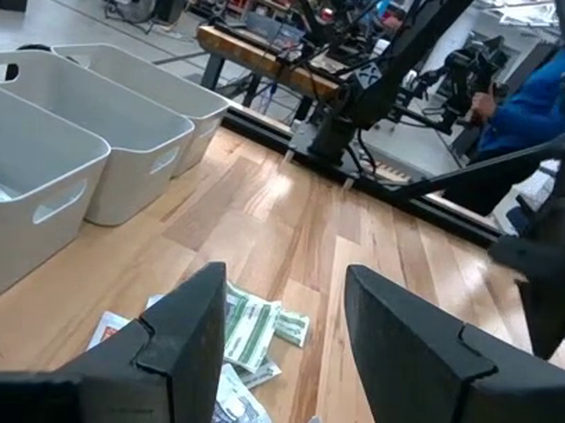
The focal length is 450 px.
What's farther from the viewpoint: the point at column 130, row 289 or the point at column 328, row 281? In this photo, of the point at column 130, row 289 and the point at column 328, row 281, the more distant one is the point at column 328, row 281.
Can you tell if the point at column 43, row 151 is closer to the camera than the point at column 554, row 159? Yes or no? Yes.
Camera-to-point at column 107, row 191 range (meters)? From the lens, the point at column 107, row 191 is about 0.37m away.
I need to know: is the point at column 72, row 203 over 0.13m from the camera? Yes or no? Yes.
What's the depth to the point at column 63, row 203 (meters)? The photo places the point at column 63, row 203 at a depth of 0.31m.
